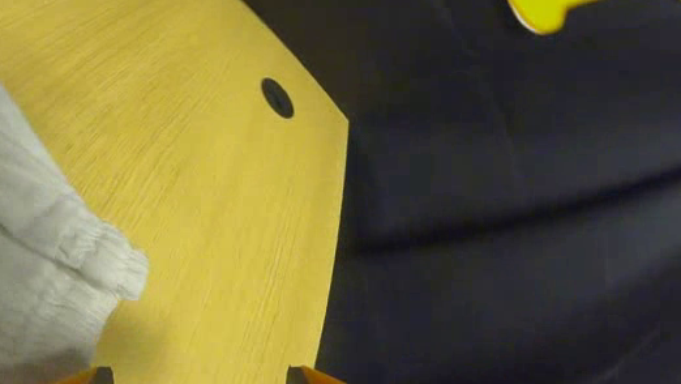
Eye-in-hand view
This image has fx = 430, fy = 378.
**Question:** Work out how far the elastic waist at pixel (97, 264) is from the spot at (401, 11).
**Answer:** About 49.0 centimeters.

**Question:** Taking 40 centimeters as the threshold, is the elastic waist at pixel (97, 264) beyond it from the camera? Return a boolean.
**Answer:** False

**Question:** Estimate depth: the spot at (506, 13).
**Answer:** About 47.5 centimeters.

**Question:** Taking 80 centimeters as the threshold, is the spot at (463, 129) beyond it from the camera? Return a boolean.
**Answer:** False

